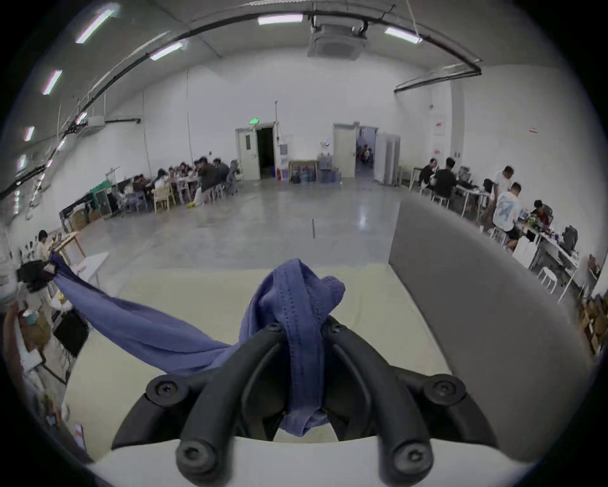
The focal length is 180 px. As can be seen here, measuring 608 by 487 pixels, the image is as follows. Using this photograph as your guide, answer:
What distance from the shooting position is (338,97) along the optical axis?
496.6 cm

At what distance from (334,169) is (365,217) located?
3.406 m

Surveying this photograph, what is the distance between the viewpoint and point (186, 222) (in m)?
3.187

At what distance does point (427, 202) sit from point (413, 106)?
772.6cm

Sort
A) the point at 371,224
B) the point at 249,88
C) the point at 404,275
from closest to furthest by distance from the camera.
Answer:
the point at 404,275
the point at 371,224
the point at 249,88

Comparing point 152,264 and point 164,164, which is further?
point 164,164

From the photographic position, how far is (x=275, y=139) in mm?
5680

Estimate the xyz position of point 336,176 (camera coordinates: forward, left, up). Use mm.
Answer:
(5685, -1095, 2256)

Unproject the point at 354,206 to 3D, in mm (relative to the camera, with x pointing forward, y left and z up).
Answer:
(3674, -1064, 782)

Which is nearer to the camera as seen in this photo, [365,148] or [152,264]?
[152,264]

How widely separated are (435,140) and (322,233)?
693.0 centimetres

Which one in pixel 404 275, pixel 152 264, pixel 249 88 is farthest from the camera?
pixel 249 88

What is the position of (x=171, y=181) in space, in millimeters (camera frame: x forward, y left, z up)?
(4018, 3771, 1777)

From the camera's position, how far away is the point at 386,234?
2541mm

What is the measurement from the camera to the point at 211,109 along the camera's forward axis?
4.861 meters

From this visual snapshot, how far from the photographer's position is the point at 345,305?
839 millimetres

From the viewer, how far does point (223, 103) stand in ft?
15.792

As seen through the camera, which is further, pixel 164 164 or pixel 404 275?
pixel 164 164

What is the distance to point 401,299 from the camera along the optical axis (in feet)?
2.737

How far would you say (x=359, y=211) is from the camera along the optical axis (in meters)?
3.397

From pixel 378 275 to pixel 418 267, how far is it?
11.11 inches

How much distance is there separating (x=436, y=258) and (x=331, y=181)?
5.568m

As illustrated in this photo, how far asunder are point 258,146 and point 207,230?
186.03 inches
